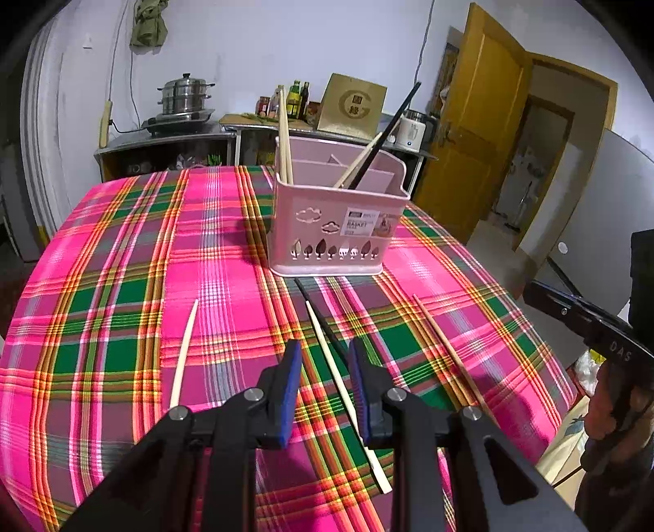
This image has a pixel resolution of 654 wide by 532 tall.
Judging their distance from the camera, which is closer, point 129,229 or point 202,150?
point 129,229

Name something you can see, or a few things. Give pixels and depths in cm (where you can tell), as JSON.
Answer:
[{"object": "steel pot", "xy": [186, 96], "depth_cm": 82.8}, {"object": "tablecloth", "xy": [123, 253], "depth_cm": 25.7}, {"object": "brown chopstick", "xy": [454, 353], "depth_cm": 24.1}, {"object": "pale chopstick", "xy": [347, 397]}, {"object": "black chopstick", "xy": [322, 318], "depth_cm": 25.1}, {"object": "gold box", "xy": [353, 107], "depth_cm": 99.0}]

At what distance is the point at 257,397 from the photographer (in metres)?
0.077

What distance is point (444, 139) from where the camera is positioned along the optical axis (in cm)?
124.9

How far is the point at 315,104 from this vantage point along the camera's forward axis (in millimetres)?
1252

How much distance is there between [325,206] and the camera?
0.241m

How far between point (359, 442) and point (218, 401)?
114 mm

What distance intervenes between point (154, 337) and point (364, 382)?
0.657 feet

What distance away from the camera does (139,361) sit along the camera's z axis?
17.1 centimetres

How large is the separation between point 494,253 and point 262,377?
2.791 metres

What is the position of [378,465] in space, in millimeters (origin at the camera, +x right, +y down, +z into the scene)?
(41, 139, 150)

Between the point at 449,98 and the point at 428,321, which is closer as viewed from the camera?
the point at 428,321

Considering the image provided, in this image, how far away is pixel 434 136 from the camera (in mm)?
1154

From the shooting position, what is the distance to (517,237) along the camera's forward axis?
292.4cm

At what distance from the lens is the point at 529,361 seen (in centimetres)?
25.2

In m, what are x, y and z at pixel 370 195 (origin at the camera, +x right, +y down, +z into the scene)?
(0.047, -0.086, 0.241)

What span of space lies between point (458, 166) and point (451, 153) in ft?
0.410

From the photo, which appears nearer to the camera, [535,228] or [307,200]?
[307,200]
